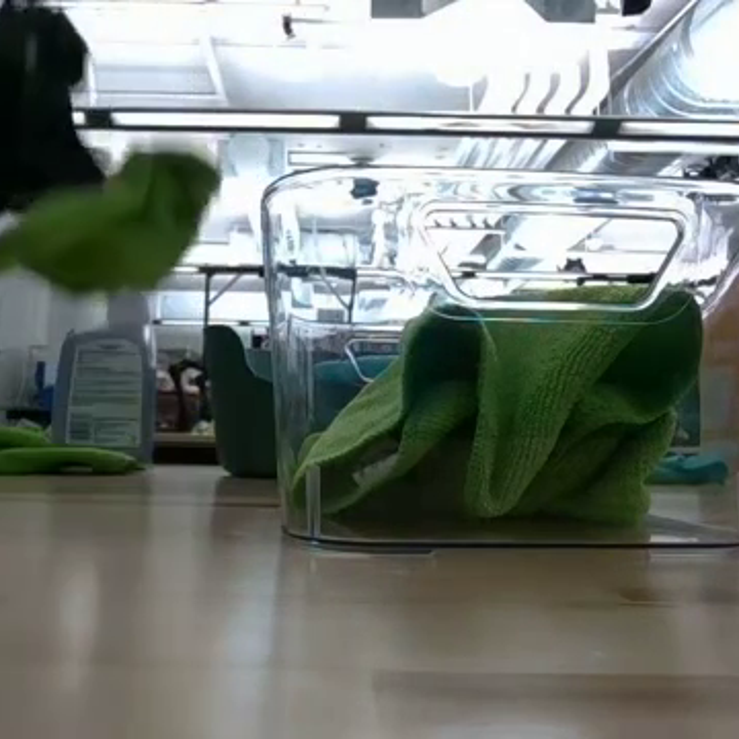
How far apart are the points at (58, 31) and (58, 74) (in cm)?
9.1
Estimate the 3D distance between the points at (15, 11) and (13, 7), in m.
0.003
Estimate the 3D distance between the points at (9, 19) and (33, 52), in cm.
8.6
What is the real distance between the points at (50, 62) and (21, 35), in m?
0.108
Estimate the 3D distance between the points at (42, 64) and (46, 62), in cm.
0.3
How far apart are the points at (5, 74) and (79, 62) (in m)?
0.094
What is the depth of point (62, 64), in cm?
46.4
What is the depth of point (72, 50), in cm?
45.7
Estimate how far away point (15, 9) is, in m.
0.357
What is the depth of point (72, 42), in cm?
44.5
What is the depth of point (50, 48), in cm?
44.1
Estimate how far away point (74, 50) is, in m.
0.459
